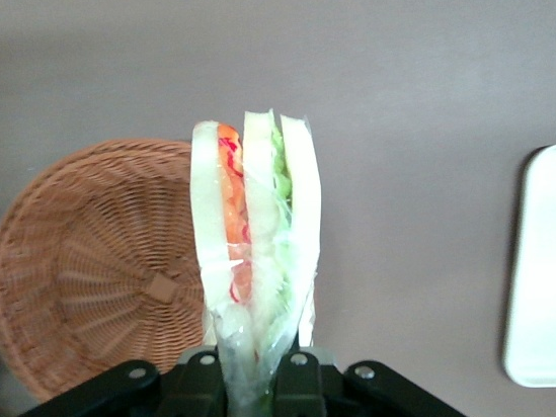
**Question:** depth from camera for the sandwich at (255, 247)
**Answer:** 13.3 cm

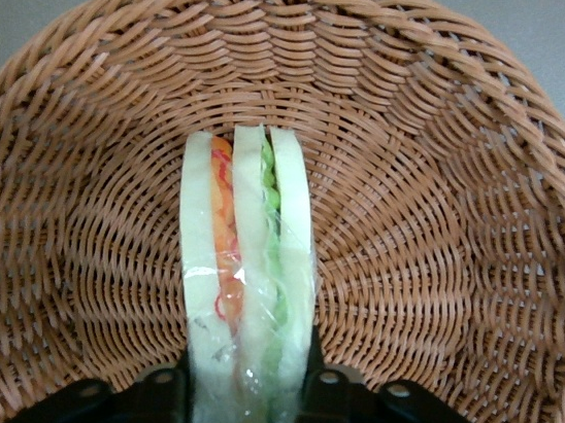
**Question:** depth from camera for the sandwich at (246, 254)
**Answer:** 13.5 cm

